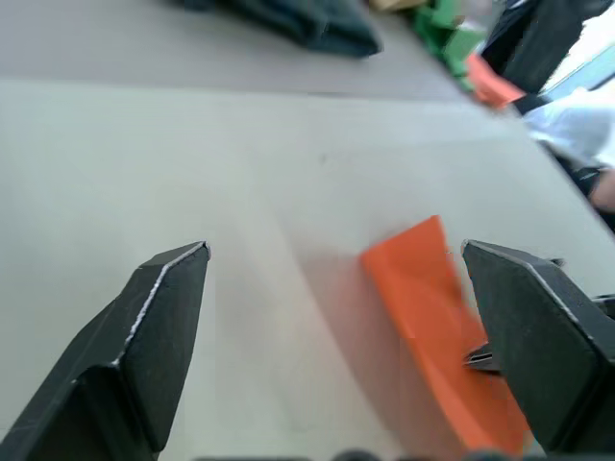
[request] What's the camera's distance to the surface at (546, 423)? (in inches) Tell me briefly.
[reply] Roughly 3 in from the viewpoint.
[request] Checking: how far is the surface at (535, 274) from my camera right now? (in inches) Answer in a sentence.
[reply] That's 3 in.
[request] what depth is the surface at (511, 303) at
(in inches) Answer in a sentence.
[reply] The surface at (511, 303) sits about 3 in away.
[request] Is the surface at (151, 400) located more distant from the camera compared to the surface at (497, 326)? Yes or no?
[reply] no
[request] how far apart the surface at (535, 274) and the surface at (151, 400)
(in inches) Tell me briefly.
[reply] Looks like 3 in.
